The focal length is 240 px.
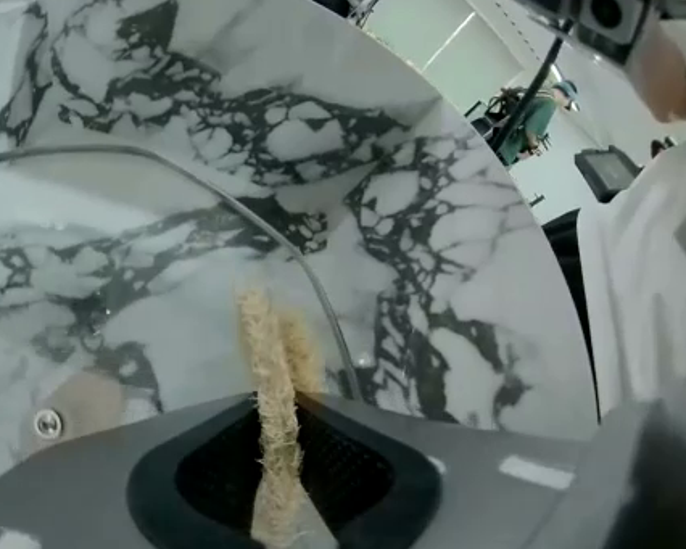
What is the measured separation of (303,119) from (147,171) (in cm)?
14.4

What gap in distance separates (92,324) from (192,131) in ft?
0.587

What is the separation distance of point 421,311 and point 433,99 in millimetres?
159

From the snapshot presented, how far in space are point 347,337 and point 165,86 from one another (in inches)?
9.64

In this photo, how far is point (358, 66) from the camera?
0.146 meters

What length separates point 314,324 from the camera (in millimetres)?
197

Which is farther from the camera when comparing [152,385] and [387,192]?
[387,192]

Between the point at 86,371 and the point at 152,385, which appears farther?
the point at 152,385

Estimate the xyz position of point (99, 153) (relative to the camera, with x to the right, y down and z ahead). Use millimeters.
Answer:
(-210, -114, 135)

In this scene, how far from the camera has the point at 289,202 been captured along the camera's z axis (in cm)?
24.2

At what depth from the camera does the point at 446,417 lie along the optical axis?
98 mm

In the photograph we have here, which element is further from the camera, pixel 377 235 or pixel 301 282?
pixel 301 282

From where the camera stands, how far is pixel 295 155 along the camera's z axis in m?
0.206

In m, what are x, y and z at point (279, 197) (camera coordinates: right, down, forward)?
(-0.063, -0.081, 0.238)

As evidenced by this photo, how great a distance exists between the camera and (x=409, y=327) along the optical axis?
0.134m

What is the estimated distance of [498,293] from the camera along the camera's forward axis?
0.101m

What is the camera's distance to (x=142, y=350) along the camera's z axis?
0.112m

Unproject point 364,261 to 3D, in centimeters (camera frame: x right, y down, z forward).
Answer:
(1.7, -1.0, 18.9)

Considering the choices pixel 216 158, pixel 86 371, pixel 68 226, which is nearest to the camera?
pixel 86 371

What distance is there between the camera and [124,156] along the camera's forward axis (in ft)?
0.492

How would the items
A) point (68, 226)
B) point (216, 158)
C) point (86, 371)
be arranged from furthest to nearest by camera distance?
1. point (216, 158)
2. point (68, 226)
3. point (86, 371)

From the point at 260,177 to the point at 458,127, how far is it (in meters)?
0.175

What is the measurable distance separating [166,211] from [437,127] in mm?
216
